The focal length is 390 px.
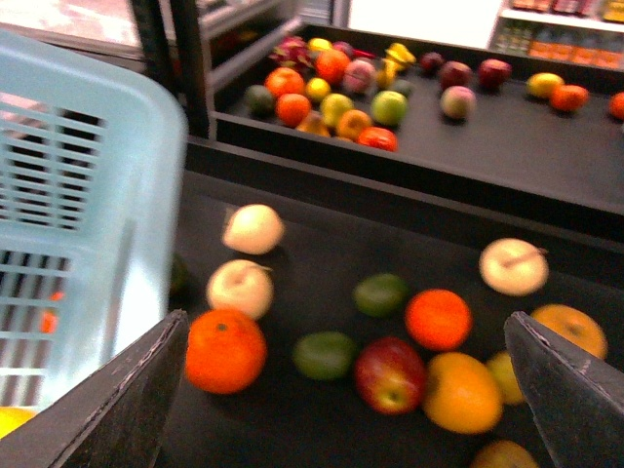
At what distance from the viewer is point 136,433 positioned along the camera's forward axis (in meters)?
0.076

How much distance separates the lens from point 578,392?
2.99 inches

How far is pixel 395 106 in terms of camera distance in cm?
92.3

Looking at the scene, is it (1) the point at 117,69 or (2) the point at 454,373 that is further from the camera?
(2) the point at 454,373

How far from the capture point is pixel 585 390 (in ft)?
0.244

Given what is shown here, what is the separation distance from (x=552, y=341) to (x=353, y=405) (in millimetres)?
424

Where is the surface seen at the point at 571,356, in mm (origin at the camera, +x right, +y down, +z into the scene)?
(54, 24, 80)

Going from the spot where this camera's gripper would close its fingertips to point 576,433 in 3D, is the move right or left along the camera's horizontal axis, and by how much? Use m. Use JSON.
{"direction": "right", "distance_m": 0.045}

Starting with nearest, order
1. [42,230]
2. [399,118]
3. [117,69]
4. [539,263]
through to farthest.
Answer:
[117,69], [42,230], [539,263], [399,118]

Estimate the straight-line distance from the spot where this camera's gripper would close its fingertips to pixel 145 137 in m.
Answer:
0.206

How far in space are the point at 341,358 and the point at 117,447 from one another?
0.412 metres

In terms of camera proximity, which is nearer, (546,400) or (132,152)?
(546,400)

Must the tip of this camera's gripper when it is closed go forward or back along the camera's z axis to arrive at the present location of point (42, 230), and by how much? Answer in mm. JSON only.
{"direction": "forward", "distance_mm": 231}

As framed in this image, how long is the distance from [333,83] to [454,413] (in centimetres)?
85.5

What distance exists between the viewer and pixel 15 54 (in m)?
0.209

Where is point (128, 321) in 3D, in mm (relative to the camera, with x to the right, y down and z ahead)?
(-86, 39, 181)

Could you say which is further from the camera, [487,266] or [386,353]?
[487,266]

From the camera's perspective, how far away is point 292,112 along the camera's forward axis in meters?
0.897

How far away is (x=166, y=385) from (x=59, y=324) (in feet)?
1.045

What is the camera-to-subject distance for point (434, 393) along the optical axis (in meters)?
0.429

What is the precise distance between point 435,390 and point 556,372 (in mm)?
386

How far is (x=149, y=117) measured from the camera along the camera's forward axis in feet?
0.793

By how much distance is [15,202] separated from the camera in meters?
0.305

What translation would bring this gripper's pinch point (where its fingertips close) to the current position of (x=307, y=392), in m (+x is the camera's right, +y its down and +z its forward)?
(-0.014, 0.168, 0.379)

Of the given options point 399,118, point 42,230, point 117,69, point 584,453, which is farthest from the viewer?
point 399,118

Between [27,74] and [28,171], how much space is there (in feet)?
0.279

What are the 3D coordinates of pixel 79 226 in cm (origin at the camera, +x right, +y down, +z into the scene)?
(-20.5, -1.1, 34.0)
